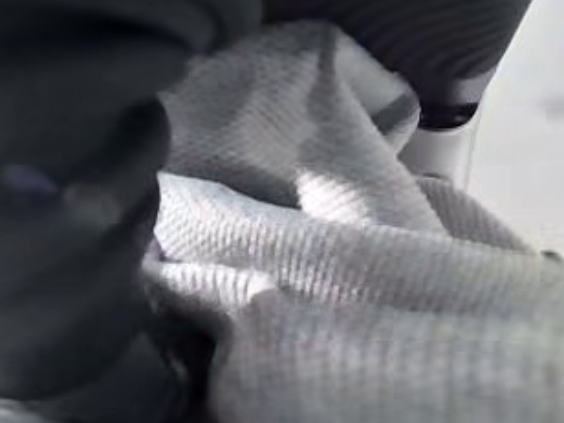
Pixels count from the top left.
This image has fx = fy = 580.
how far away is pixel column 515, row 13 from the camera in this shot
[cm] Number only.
13.0
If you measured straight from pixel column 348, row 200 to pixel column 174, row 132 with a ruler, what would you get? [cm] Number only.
3.4
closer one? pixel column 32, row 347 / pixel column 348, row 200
pixel column 32, row 347
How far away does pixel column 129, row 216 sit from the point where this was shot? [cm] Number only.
6.9
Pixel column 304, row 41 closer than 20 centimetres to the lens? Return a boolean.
true
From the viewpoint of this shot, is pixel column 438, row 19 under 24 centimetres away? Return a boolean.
true
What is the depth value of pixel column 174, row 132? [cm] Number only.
10.6
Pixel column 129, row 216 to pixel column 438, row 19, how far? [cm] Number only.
8.0
